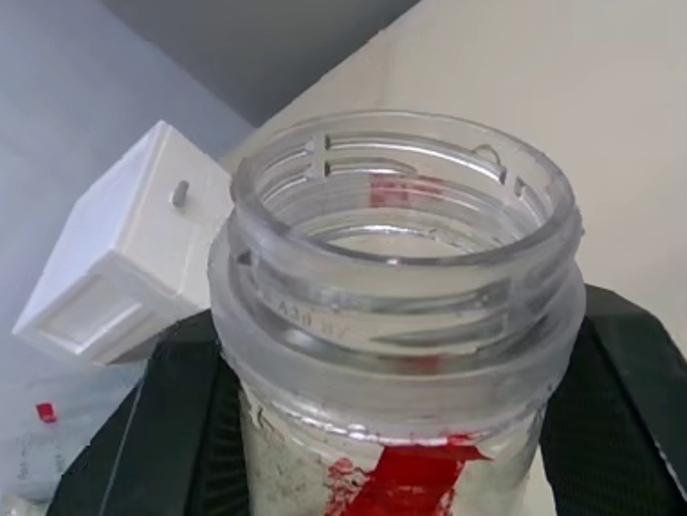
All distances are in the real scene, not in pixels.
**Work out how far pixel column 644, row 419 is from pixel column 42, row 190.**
Roughly 91.1 cm.

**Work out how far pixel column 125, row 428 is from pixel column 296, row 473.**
Roughly 1.8 cm.

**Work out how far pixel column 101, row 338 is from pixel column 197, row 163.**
Roughly 15.5 cm.

